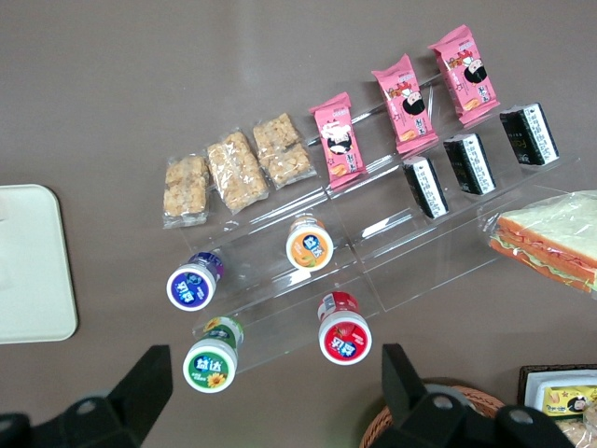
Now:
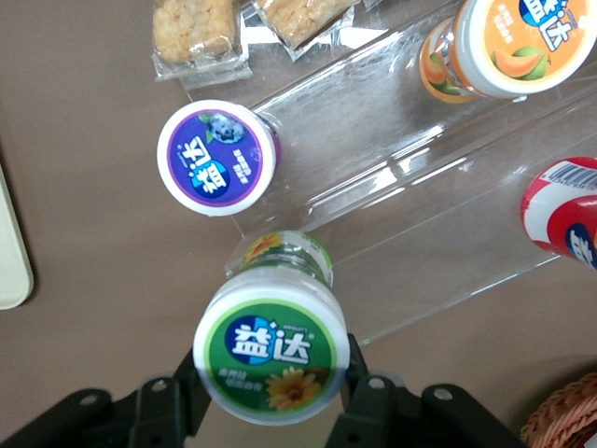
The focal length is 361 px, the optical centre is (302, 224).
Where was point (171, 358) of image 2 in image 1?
hidden
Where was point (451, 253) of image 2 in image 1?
[292, 326]
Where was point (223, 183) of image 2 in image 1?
[192, 299]
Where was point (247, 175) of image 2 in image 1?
[202, 296]
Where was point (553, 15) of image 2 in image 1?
[315, 246]
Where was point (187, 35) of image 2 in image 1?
[180, 206]
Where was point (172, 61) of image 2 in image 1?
[172, 216]
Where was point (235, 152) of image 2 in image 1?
[198, 287]
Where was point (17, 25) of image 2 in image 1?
[87, 183]
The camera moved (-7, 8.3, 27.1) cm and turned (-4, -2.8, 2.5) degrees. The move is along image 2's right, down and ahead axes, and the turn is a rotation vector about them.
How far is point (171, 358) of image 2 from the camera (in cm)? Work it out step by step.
Match in image 1: hidden, so can't triangulate
Depth by eye ≈ 39.0 cm
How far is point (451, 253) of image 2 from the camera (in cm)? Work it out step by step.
Match in image 1: (292, 326)
Lens distortion: small
With the camera's turn undone = (292, 326) rotated by (4, 2.8, -2.5) degrees = (314, 299)
Parallax in x = 314 - 451 = -137 px
Pixels from centre = 314 - 302 = 12 px
Depth = (focal length × move right - pixels from centre × move ahead) / parallax = (361 × (-7) - 12 × 27.1) / (-137) = (-2527 - 325.2) / (-137) = -2852.2 / (-137) = 20.8 cm
